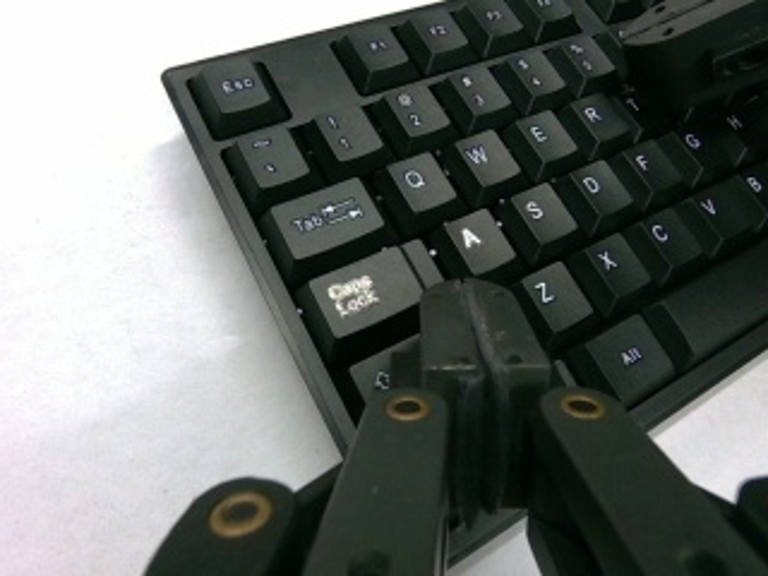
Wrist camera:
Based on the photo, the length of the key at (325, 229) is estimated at 0.025 meters.
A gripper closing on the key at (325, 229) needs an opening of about 0.017 meters.
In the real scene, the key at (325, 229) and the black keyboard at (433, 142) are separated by 0.038 meters, point to point.
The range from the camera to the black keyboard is 0.131 meters.
